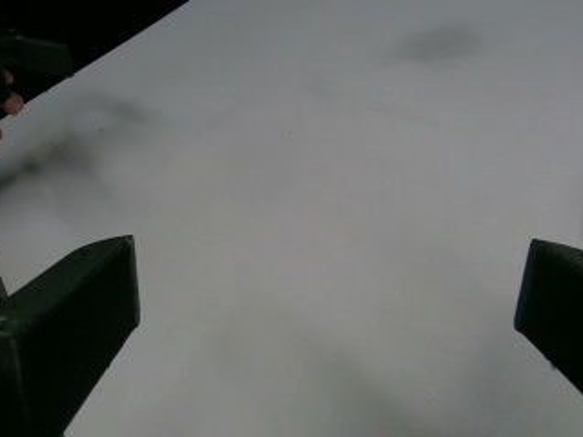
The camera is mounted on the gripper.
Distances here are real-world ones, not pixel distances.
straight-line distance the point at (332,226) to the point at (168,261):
0.104 m
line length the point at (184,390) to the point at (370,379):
0.087 m
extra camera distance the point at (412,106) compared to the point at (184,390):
0.075 m
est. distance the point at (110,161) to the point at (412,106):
0.252 m
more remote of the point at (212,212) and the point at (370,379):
the point at (212,212)
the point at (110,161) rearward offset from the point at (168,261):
0.099 m
